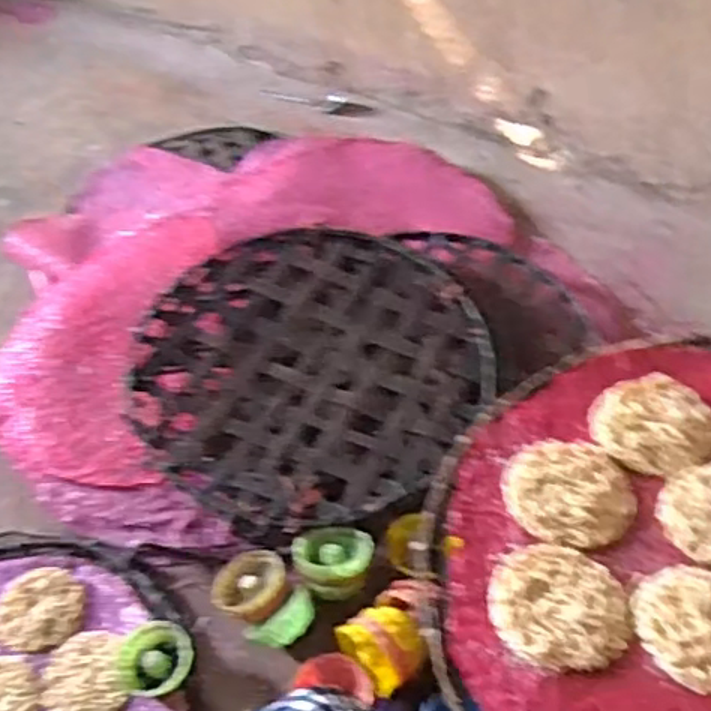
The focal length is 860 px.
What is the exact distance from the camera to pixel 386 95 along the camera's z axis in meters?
1.32

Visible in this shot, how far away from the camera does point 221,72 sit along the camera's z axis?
1.44 metres

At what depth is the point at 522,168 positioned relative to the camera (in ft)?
3.85

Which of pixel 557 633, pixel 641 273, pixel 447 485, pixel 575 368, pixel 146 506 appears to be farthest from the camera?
pixel 641 273

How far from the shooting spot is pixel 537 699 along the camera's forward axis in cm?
46.2

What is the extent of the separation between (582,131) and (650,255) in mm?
193

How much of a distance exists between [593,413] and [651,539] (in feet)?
0.33

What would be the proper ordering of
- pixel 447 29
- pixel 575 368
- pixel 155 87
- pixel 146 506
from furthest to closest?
1. pixel 155 87
2. pixel 447 29
3. pixel 146 506
4. pixel 575 368

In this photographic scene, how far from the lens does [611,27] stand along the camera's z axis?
101.6 centimetres

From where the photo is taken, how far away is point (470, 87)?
3.937 feet

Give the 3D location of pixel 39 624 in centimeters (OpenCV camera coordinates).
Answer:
(-28.2, 24.2, 75.9)

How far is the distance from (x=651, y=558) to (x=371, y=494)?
31.1cm

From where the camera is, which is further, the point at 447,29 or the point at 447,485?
the point at 447,29

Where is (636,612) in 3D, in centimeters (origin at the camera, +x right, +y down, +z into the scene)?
(16.4, 15.0, 49.0)

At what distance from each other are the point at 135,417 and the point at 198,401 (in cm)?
6.2

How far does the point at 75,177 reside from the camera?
134.1 centimetres

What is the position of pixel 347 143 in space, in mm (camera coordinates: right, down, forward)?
(-10, -281, 1168)

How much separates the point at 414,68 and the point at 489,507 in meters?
0.87

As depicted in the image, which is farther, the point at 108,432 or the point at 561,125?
the point at 561,125

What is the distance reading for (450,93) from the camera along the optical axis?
48.64 inches

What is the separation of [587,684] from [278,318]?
0.54m

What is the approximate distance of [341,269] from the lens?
94.9 cm
